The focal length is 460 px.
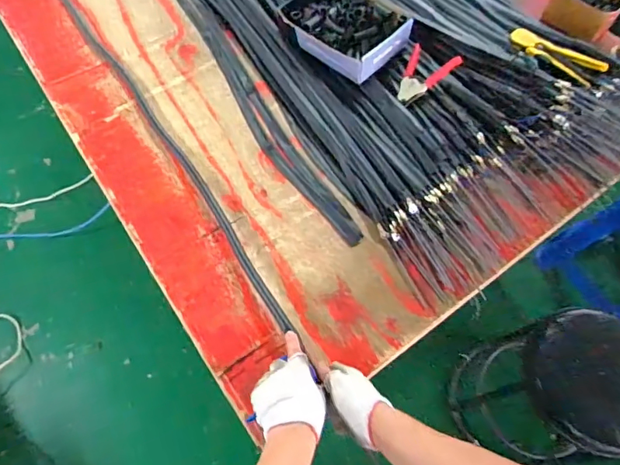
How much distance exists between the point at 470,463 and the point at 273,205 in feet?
1.832

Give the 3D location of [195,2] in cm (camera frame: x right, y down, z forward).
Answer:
(-29.5, -59.3, 117.0)

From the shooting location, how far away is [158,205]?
918 mm

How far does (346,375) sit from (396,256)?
26.0 cm

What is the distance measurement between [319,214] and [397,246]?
0.160m

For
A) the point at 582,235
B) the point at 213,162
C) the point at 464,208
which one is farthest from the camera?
the point at 582,235

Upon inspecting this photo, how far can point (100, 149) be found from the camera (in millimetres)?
980

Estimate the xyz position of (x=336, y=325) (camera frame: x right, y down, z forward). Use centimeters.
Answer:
(4.6, 16.2, 82.0)

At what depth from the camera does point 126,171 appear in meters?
0.951

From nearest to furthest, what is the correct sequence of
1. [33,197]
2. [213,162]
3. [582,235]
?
[213,162] < [582,235] < [33,197]

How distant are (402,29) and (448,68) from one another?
137 mm

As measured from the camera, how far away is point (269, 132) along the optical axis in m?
1.003

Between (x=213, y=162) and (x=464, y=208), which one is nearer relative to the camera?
(x=464, y=208)

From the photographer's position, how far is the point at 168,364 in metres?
1.506

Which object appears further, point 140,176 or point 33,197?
point 33,197

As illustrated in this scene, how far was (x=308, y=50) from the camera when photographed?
3.288 feet

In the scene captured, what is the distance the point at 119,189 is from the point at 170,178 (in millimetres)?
103

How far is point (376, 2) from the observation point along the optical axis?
1.041m

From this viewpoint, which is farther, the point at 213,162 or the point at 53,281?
the point at 53,281

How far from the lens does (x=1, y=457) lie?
1.388 m

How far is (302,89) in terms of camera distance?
1011 millimetres

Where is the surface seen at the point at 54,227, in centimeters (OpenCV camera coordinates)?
(-94.8, -2.1, 172.6)

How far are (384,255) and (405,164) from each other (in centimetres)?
18.7
